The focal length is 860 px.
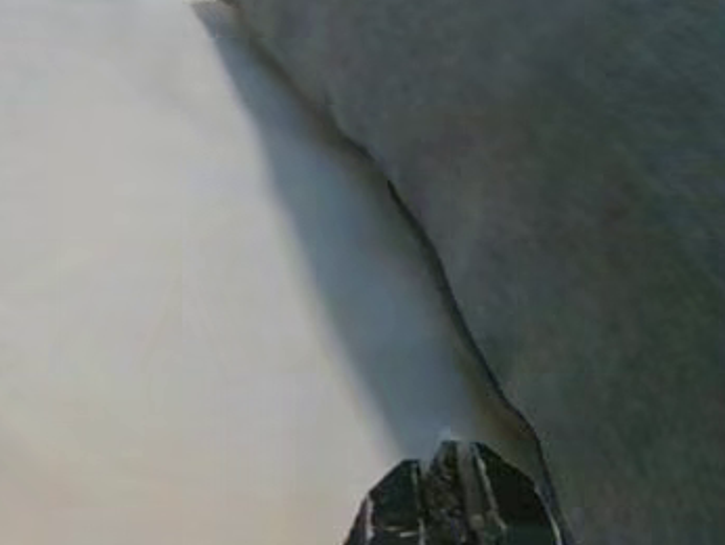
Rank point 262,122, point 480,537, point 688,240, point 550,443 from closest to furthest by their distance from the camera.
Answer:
point 480,537 → point 688,240 → point 550,443 → point 262,122

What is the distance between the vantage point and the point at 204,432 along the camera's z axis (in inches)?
7.74

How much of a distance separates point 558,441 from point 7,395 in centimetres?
12.7

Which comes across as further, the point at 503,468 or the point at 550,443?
the point at 550,443

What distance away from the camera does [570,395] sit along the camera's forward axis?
0.18 metres

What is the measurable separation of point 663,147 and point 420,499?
0.10m

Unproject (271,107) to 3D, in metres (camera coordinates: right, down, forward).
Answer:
(-0.030, -0.054, 0.288)

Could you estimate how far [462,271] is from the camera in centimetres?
22.4

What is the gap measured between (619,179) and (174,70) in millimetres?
184

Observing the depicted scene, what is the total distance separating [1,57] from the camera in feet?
0.98

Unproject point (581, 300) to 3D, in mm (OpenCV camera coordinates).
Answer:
(44, 6, 173)

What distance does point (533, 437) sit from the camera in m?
0.20

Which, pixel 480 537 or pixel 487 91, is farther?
pixel 487 91

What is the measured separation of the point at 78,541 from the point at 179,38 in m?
0.20

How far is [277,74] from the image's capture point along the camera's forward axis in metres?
0.30

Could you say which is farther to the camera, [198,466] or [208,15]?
[208,15]

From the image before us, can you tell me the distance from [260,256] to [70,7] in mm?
153

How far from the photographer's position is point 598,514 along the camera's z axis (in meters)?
0.16

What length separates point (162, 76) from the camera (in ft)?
0.97

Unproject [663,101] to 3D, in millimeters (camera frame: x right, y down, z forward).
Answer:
(55, -31, 161)

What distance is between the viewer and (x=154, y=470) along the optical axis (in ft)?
0.61

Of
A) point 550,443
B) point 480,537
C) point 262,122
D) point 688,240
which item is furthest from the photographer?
point 262,122

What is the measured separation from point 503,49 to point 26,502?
5.71 inches
